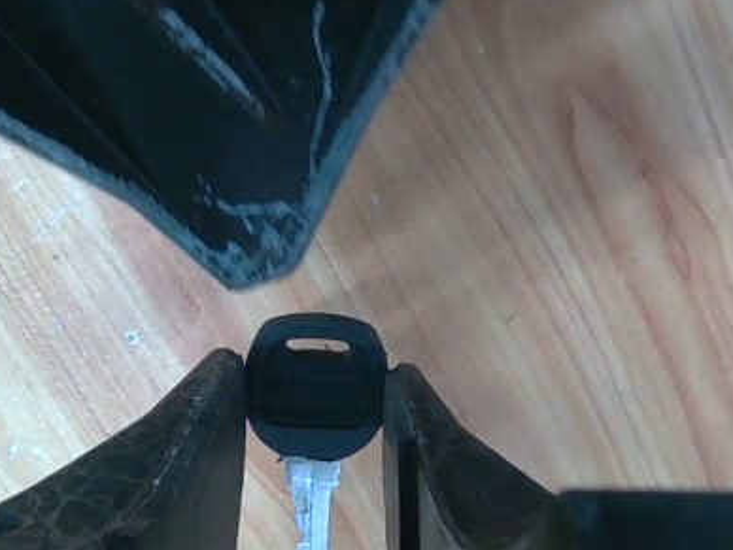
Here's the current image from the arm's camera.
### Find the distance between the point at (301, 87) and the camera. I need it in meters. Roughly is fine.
roughly 0.10 m

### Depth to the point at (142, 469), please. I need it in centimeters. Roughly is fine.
roughly 9 cm

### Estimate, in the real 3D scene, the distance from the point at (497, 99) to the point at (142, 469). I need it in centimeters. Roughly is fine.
roughly 11 cm

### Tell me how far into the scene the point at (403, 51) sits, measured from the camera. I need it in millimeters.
roughly 89 mm

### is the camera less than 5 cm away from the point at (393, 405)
no

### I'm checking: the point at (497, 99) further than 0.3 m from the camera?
no

